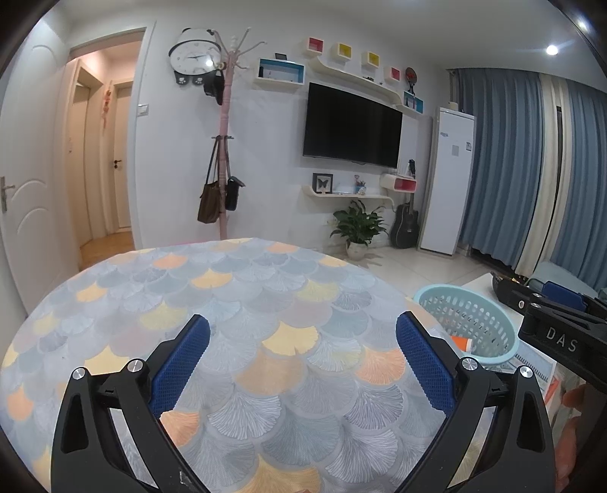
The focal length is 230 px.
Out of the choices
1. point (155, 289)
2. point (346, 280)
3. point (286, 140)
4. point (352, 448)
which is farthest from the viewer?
point (286, 140)

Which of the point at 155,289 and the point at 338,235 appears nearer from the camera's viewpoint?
the point at 155,289

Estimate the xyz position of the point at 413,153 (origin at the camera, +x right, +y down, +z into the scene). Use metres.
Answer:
(1.238, -1.105, 2.264)

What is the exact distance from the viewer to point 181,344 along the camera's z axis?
7.8 centimetres

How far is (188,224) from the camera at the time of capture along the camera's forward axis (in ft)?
5.200

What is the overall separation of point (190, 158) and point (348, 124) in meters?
1.295

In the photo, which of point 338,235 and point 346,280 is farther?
point 338,235

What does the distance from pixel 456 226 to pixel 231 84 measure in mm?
2553

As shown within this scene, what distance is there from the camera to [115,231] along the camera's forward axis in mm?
2328

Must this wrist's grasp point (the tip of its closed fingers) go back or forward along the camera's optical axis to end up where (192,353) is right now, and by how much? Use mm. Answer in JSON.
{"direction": "back", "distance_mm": 45}

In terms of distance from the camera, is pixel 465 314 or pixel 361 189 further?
pixel 361 189

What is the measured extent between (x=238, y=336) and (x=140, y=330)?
4.44 inches

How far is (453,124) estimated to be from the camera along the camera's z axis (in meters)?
1.885

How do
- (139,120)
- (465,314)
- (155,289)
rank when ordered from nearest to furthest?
(155,289), (465,314), (139,120)

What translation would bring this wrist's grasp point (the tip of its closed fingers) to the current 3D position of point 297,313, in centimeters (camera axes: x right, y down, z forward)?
(-0.7, 3.6, 12.7)

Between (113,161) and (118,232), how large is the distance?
36.71 inches

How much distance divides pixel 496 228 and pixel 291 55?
2.733m

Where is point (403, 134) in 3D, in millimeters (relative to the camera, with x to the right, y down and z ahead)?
(1054, -1240, 2104)

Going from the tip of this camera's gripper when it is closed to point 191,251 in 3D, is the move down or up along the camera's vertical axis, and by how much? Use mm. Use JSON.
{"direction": "up", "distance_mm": 34}

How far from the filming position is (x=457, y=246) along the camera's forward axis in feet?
8.246

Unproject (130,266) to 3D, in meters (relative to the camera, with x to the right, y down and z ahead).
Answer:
(-0.285, 0.025, 0.307)

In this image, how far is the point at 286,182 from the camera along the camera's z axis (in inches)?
70.90

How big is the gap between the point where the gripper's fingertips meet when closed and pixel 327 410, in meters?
0.093

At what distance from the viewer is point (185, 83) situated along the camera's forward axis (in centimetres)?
115.6

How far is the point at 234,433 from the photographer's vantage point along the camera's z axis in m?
0.124

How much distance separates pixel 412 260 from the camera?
7.369 feet

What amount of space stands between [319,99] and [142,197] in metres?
1.527
